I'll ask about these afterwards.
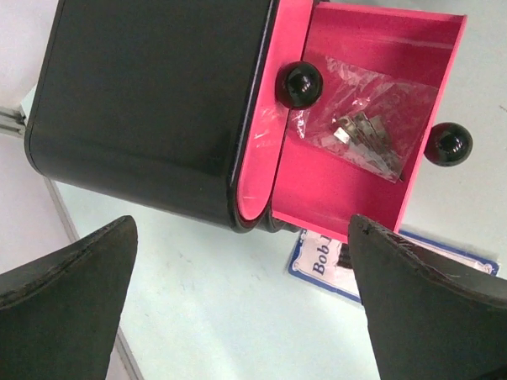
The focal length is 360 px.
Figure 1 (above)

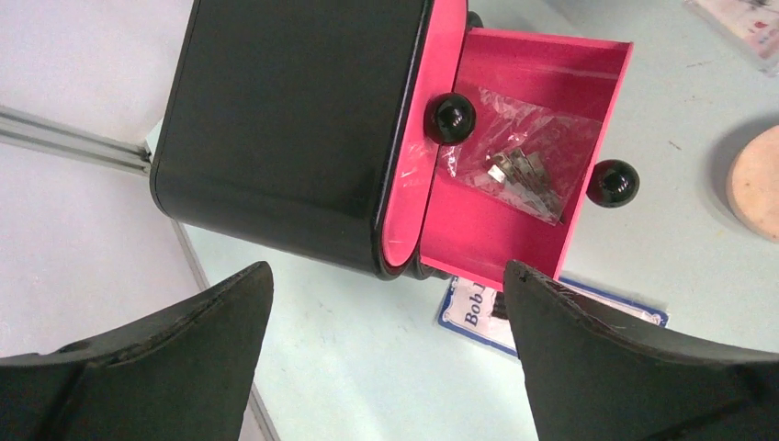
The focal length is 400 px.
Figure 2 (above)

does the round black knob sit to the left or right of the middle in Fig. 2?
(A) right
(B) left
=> (A) right
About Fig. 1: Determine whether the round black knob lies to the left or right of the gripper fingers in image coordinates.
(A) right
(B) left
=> (A) right
